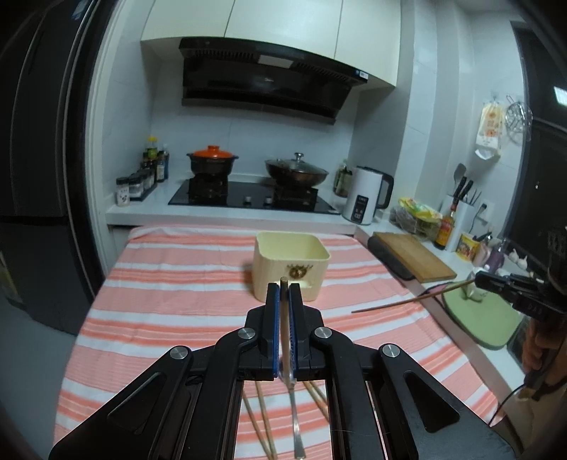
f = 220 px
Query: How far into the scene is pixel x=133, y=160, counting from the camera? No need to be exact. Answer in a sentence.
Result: That's 0.83 m.
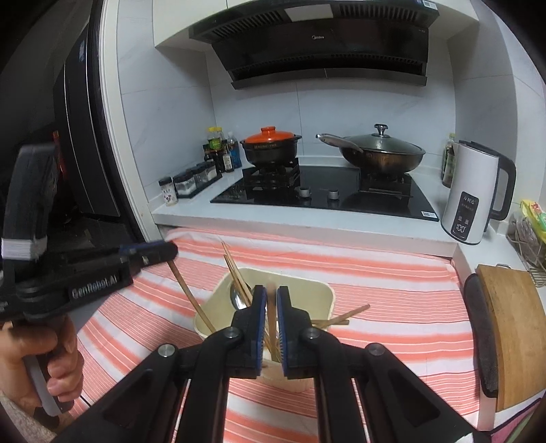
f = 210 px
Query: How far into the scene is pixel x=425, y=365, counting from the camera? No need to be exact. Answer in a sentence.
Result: That's 0.22 m.
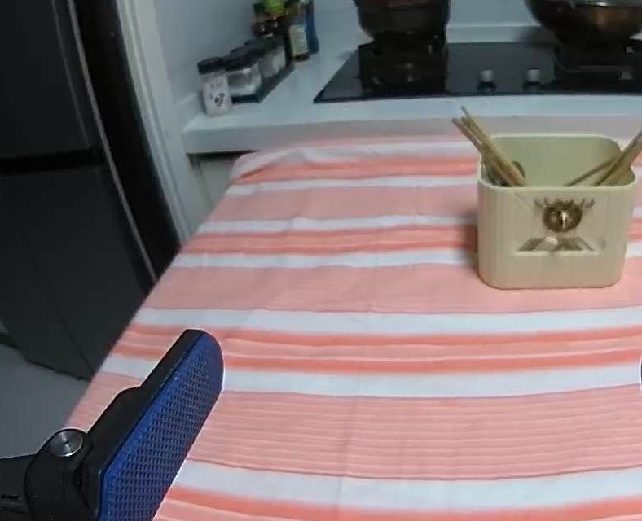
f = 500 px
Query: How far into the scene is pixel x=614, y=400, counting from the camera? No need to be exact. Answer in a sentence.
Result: That's 0.37 m.
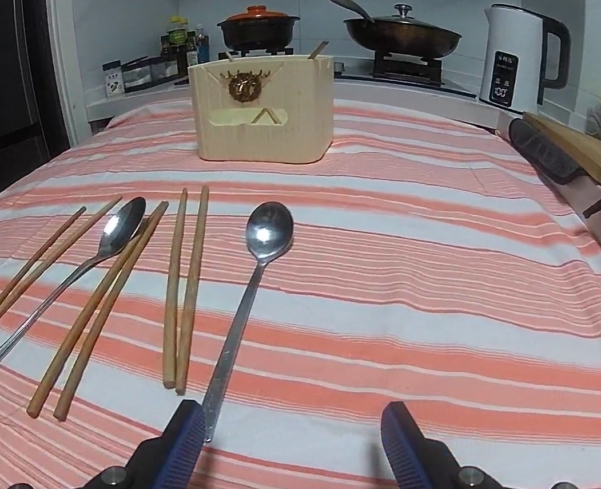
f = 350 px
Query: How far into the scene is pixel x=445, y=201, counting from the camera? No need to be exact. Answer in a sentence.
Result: That's 0.32 m.
